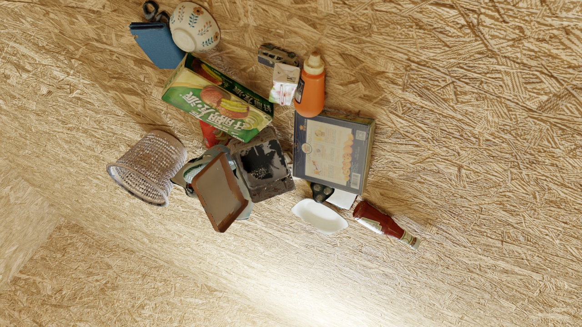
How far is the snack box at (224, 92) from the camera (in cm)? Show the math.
Edges: (171, 74), (262, 129)
Actual size ~ 24.6 cm
Size in the image = sqrt((262 - 171)**2 + (129 - 74)**2) = 106 px
Focal length ~ 420 px
Distance from the camera = focal length * actual size / size in the image = 420 * 24.6 / 106 = 97.5 cm
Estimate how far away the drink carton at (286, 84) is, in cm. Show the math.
Edges: (288, 64), (281, 105)
Actual size ~ 8.7 cm
Size in the image = sqrt((288 - 281)**2 + (105 - 64)**2) = 42 px
Distance from the camera = focal length * actual size / size in the image = 420 * 8.7 / 42 = 87.0 cm
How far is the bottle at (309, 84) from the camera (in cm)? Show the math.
Edges: (312, 52), (312, 117)
Actual size ~ 13.6 cm
Size in the image = 117 - 52 = 65 px
Distance from the camera = focal length * actual size / size in the image = 420 * 13.6 / 65 = 87.9 cm
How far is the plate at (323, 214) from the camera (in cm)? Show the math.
Edges: (298, 201), (340, 230)
Actual size ~ 16.0 cm
Size in the image = sqrt((340 - 298)**2 + (230 - 201)**2) = 51 px
Distance from the camera = focal length * actual size / size in the image = 420 * 16.0 / 51 = 131.8 cm
